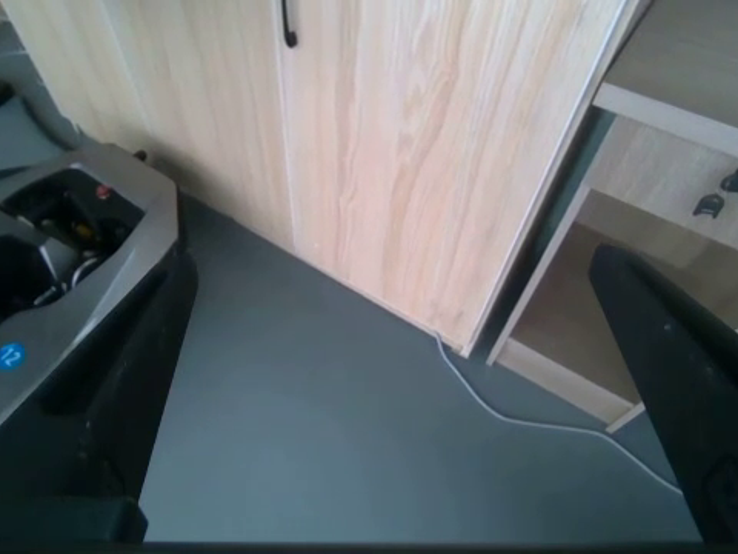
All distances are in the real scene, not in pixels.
Query: Please determine how far apart point (443,114) and point (79,203) are.
Result: approximately 74.9 cm
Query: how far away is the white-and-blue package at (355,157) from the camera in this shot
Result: no white-and-blue package in view
Query: Give me the range from the camera to point (654,194).
Result: approximately 62.9 cm
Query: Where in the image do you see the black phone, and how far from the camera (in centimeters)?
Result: not found
